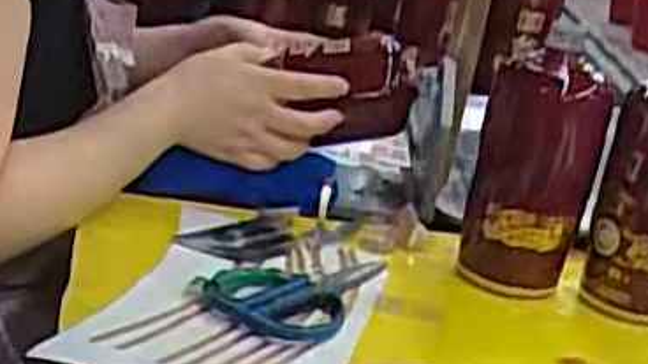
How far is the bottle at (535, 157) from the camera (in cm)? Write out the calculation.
Edge pixels: (565, 50), (501, 294)
Actual size parallel to the image plane ≈ 18.8 cm
Size in the image = √((565 - 501)² + (294 - 50)²) = 252 px
Focal length ≈ 1100 px
Distance from the camera = focal length · actual size / size in the image = 1100 · 18.8 / 252 = 82.1 cm
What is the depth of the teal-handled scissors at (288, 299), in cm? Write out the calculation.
Edge pixels: (190, 283), (378, 276)
Actual size parallel to the image plane ≈ 12.7 cm
Size in the image = √((378 - 190)² + (283 - 276)²) = 188 px
Distance from the camera = focal length · actual size / size in the image = 1100 · 12.7 / 188 = 74.3 cm
